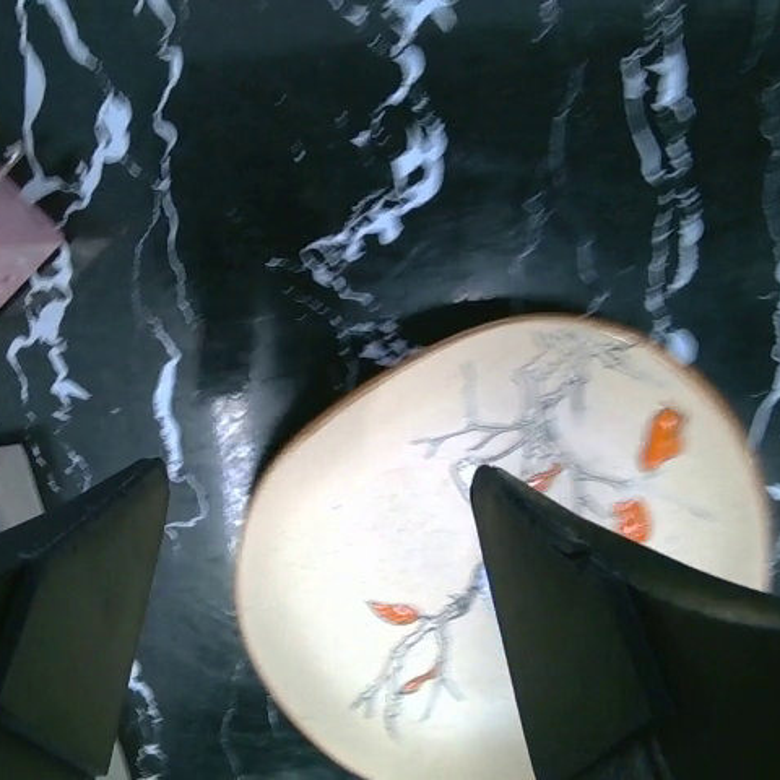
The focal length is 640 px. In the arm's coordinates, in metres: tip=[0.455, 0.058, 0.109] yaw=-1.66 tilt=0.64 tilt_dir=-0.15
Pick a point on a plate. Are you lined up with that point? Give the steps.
Plate: at (364, 608)
Going straight down, the gripper lands at: (313, 389)
Gap right in the image ≈ 0.021 m
Gap up in the image ≈ -0.088 m
Image right, in the arm's axes = (cos(yaw), sin(yaw)) = (cos(-1.66), sin(-1.66)) = (-0.089, -0.996)
Image up, in the arm's axes = (-sin(yaw), cos(yaw)) = (0.996, -0.089)
Move = gap right × image right + gap up × image up = 0.021 × (-0.089, -0.996) + (-0.088) × (0.996, -0.089) = (-0.090, -0.013) m
Goal = tip + move = (0.455, 0.058) + (-0.090, -0.013) = (0.365, 0.045) m
Distance to move = √((-0.090)² + (-0.013)²) = 0.091 m
Lined up (within 0.02 m)? 0.091 ≥ 0.02, so no
